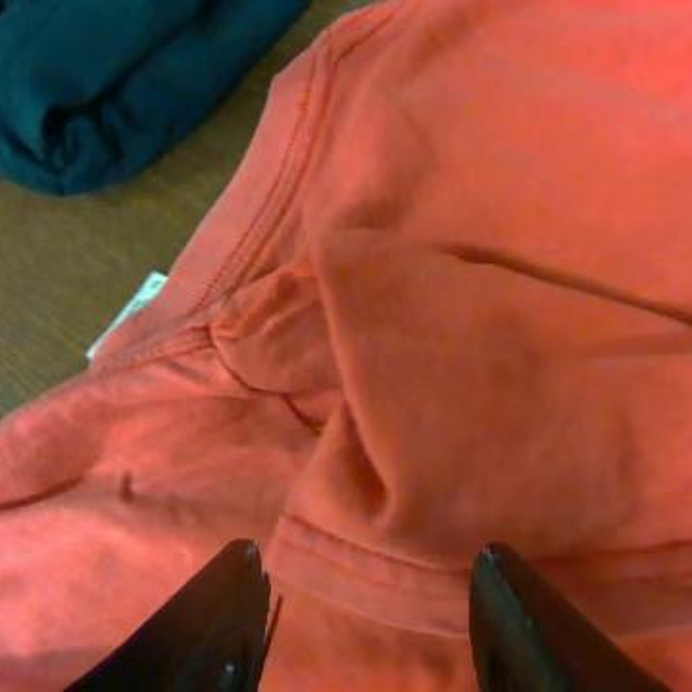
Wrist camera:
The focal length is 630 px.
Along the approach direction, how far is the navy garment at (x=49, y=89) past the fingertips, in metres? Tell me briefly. 0.127 m.
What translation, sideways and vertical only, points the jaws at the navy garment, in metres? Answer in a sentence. Move 0.095 m left and 0.064 m up to align with the navy garment.
